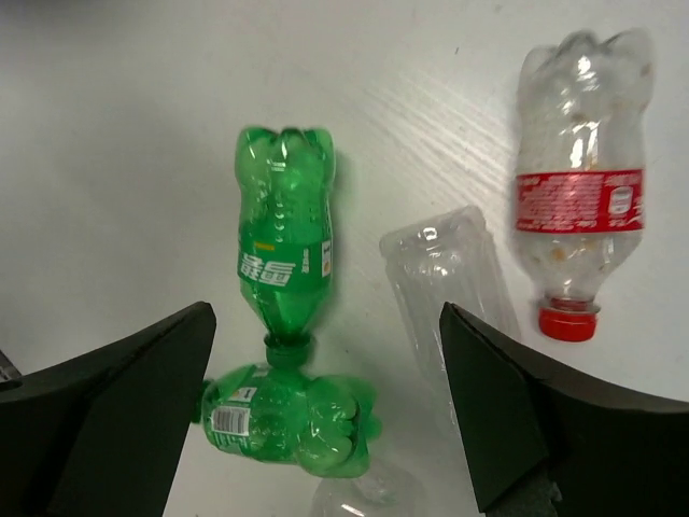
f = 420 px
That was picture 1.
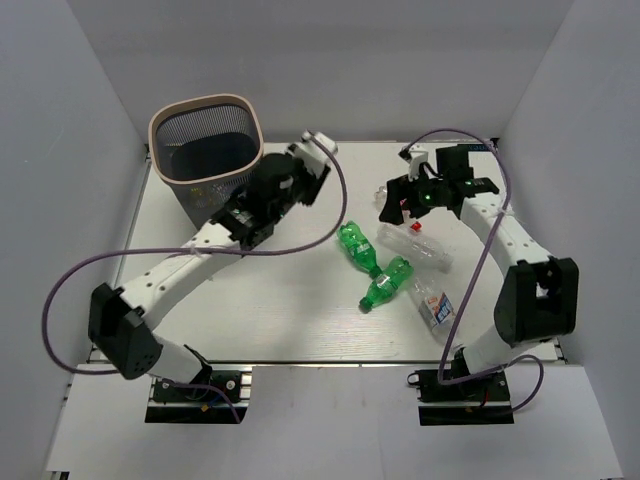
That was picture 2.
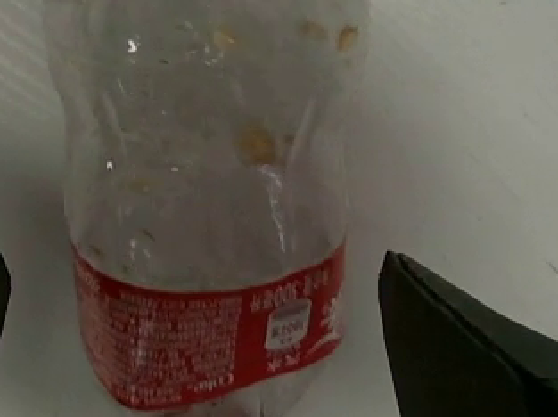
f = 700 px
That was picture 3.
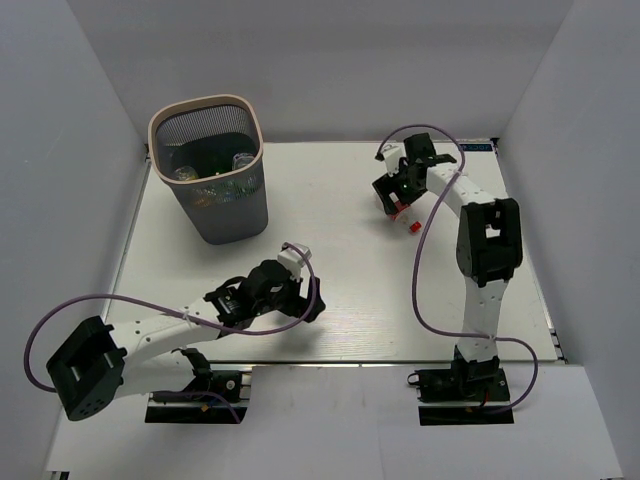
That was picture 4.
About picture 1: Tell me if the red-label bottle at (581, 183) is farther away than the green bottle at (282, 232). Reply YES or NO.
NO.
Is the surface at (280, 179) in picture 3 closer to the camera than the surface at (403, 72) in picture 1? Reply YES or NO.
YES.
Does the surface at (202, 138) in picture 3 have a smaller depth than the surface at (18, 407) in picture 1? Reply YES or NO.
NO.
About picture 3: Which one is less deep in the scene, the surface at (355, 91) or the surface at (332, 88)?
The surface at (332, 88).
